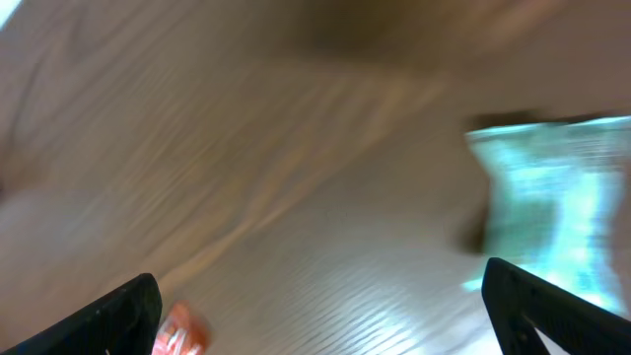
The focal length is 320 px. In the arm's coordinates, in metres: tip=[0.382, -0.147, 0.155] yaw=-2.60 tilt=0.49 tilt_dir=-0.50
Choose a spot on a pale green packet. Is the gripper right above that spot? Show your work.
Pale green packet: pixel (550, 162)
Spot straight below the gripper: (367, 218)
Gap right in the image ≈ 0.125 m
Gap up in the image ≈ 0.044 m
Image right, in the arm's axes = (cos(yaw), sin(yaw)) = (cos(-2.60), sin(-2.60)) = (-0.857, -0.516)
Image up, in the arm's axes = (-sin(yaw), cos(yaw)) = (0.516, -0.857)
Move = gap right · image right + gap up · image up = 0.125 · (-0.857, -0.516) + 0.044 · (0.516, -0.857) = (-0.084, -0.102) m
New position = tip + move = (0.382, -0.147) + (-0.084, -0.102) = (0.298, -0.249) m
Distance to move = √((-0.084)² + (-0.102)²) = 0.132 m
Lined up (within 0.02 m)? 0.132 ≥ 0.02, so no
